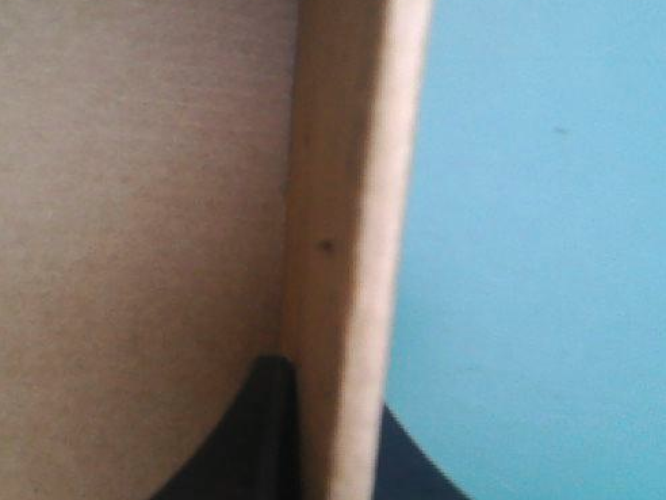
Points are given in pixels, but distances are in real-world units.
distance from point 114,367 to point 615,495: 13 centimetres.
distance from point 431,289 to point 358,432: 10 centimetres.
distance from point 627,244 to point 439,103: 6 centimetres.
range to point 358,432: 7 centimetres.
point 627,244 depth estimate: 18 centimetres.
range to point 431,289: 17 centimetres.
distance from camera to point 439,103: 17 centimetres.
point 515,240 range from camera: 17 centimetres.
